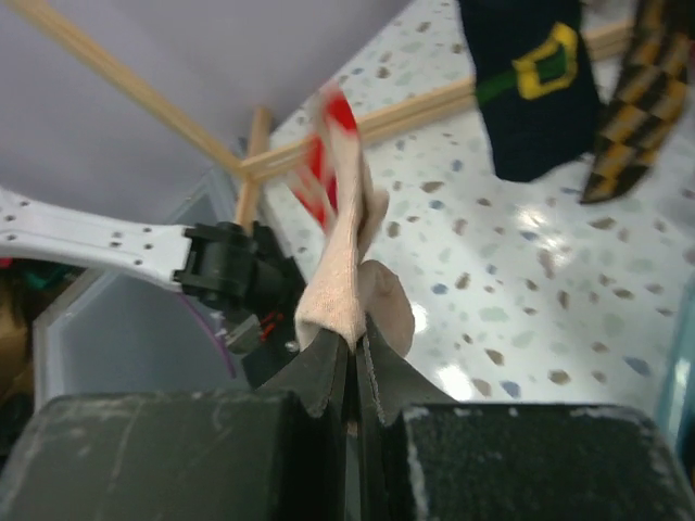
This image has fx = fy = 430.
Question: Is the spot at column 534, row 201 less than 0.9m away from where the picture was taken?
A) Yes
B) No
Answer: A)

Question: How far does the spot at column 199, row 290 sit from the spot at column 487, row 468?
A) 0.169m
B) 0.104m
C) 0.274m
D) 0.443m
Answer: D)

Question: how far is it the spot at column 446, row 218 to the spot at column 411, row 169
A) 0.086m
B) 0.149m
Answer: A)

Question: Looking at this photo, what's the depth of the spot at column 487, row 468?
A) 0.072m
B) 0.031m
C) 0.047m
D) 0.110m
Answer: B)

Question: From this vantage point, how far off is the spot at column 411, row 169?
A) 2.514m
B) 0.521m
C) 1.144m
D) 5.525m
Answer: B)

